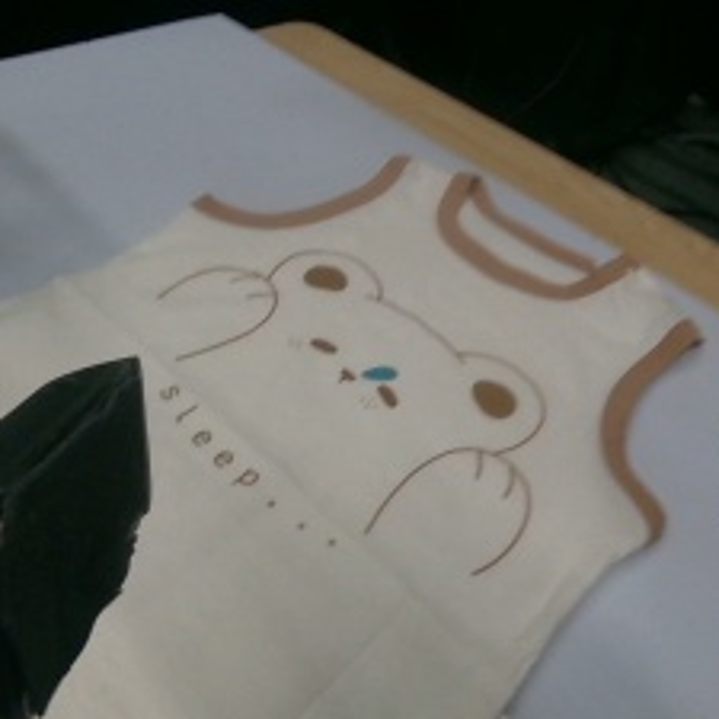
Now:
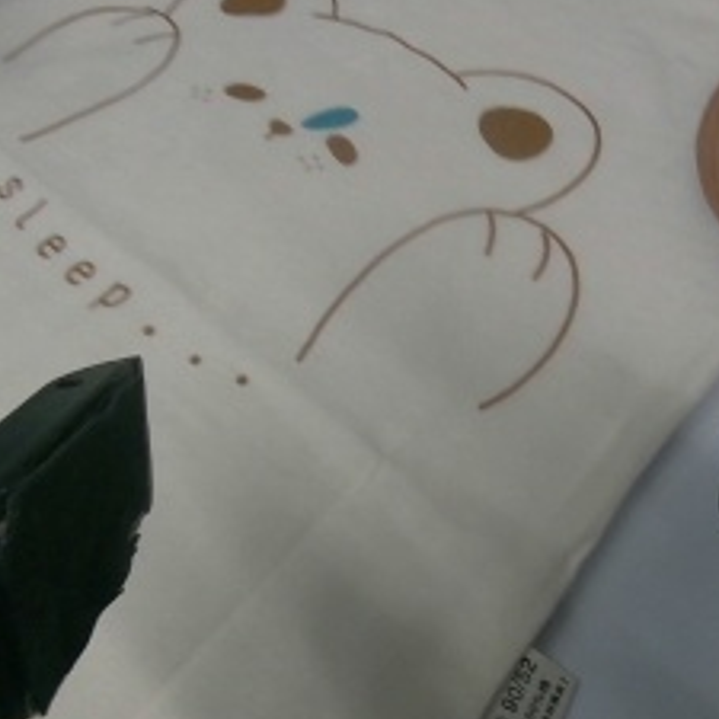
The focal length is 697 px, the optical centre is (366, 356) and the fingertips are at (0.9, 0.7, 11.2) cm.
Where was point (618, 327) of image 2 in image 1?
[551, 533]
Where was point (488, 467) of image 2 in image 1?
[477, 611]
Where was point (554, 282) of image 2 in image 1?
[516, 501]
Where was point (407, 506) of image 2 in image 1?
[432, 629]
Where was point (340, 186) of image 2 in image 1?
[387, 422]
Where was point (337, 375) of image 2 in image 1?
[389, 546]
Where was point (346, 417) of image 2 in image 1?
[395, 572]
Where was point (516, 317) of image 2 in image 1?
[493, 521]
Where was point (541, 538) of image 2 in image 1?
[507, 654]
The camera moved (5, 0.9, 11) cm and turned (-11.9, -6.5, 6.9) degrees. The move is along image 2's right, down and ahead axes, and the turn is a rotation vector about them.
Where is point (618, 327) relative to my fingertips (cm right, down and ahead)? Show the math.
Match in image 1: (551, 533)
Lens distortion: small, but the shift is too small to rely on once the turn is undone
Depth by eye ≈ 15.9 cm
Right of the camera = (x − centre x) × depth ÷ focal length = (618 − 366) × 15.9 ÷ 697 = 5.7 cm
Down from the camera = (y − centre y) × depth ÷ focal length = (327 − 356) × 15.9 ÷ 697 = -0.7 cm
Offset = (right, down, depth) − fingertips = (5.7, -0.7, 15.9) − (0.9, 0.7, 11.2) = (4.8, -1.4, 4.7) cm
Between the fingers? no
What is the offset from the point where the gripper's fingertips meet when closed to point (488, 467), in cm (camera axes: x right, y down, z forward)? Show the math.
Match in image 1: (477, 611)
Lens distortion: small
Without the rotation = (477, 611) rotated by (11.9, 6.5, -6.9) degrees = (573, 442)
Parallax in x = 573 − 488 = 85 px
Pixels from centre = 573 − 366 = 207 px
Depth = (focal length × move right − pixels from centre × move ahead) ÷ parallax = (697 × 5 − 207 × 11) ÷ 85 = (3485 − 2277) ÷ 85 = 1208 ÷ 85 = 14.2 cm
Right of the camera = (x − centre x) × depth ÷ focal length = (488 − 366) × 14.2 ÷ 697 = 2.5 cm
Down from the camera = (y − centre y) × depth ÷ focal length = (467 − 356) × 14.2 ÷ 697 = 2.3 cm
Offset = (right, down, depth) − fingertips = (2.5, 2.3, 14.2) − (0.9, 0.7, 11.2) = (1.6, 1.6, 3.0) cm
Between the fingers? no
